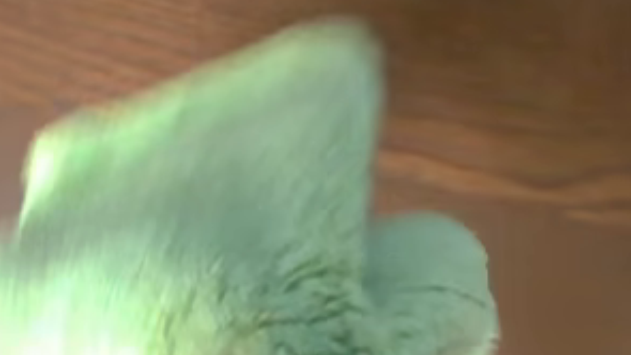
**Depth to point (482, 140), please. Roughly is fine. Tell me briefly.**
Around 47 centimetres.

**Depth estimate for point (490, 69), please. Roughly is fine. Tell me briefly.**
That's 47 centimetres.

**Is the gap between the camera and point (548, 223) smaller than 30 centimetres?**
Nope

